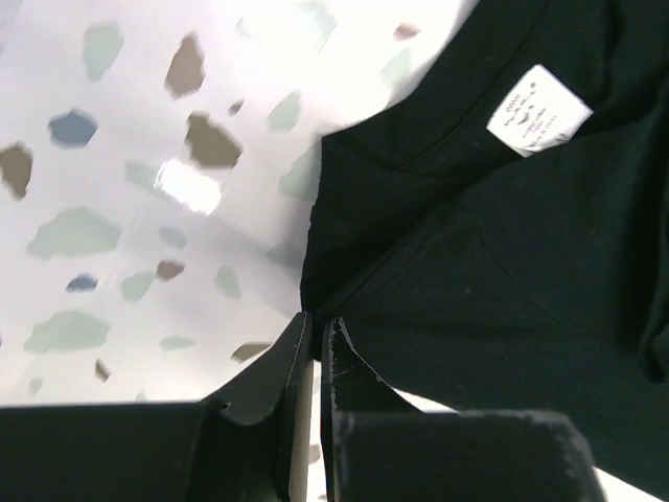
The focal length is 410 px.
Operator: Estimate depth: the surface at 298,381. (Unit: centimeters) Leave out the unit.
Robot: 8.8
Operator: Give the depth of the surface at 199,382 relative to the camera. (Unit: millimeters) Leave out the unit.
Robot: 188
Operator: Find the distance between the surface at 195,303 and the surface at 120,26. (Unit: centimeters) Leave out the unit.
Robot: 10.6
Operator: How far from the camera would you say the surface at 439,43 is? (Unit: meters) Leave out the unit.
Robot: 0.152
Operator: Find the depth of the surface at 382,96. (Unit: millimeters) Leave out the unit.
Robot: 155
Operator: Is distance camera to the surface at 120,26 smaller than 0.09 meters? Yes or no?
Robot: no
